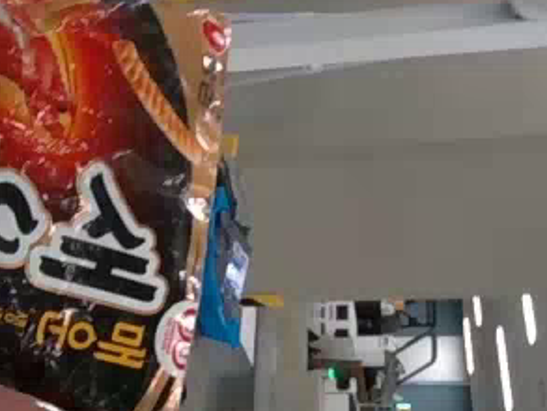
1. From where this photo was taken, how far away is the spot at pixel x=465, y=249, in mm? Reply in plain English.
The distance between the lens and the spot at pixel x=465, y=249 is 2036 millimetres.
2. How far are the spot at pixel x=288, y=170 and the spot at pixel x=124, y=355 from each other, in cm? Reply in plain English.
The direct distance between the spot at pixel x=288, y=170 and the spot at pixel x=124, y=355 works out to 161.5 centimetres.
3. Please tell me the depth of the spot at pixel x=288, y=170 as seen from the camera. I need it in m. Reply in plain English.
The depth of the spot at pixel x=288, y=170 is 1.834 metres.
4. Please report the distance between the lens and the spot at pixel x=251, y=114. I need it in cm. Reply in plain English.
The spot at pixel x=251, y=114 appears at a camera distance of 182.1 centimetres.
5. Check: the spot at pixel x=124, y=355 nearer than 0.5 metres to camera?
yep
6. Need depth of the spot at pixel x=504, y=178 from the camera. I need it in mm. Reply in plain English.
Looking through the camera, the spot at pixel x=504, y=178 is about 1809 millimetres away.
